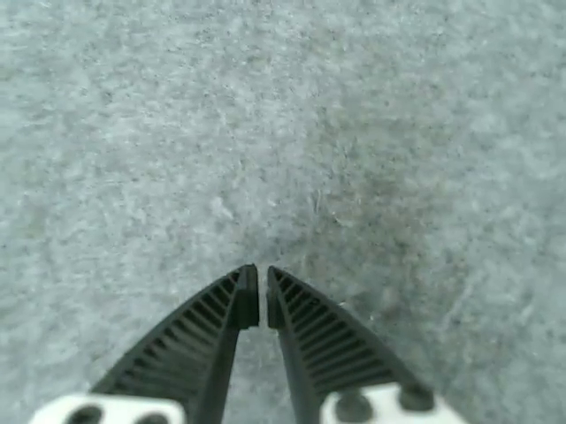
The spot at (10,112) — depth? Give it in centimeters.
About 18.8 cm.
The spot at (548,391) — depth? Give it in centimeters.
About 15.1 cm.
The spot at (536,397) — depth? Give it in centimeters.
About 15.1 cm.
